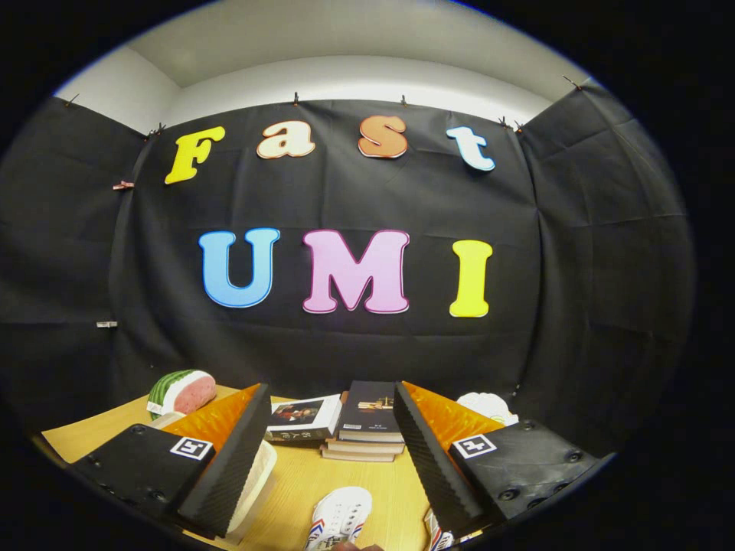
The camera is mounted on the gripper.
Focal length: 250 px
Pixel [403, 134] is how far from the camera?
From the lens, pixel [403, 134] is about 90.4 cm away.
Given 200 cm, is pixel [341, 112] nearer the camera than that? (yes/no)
yes
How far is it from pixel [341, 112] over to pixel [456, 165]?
A straight line from pixel [341, 112] to pixel [456, 165] would be 56.5 cm long.
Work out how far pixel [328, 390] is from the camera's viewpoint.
Seen from the camera, pixel [328, 390] lies at a depth of 81.8 cm.
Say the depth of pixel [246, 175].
The distance from the camera to pixel [246, 175] is 84.4 cm.
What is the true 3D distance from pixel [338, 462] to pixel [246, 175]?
Going straight from pixel [338, 462] to pixel [246, 175] covers 111.8 cm.
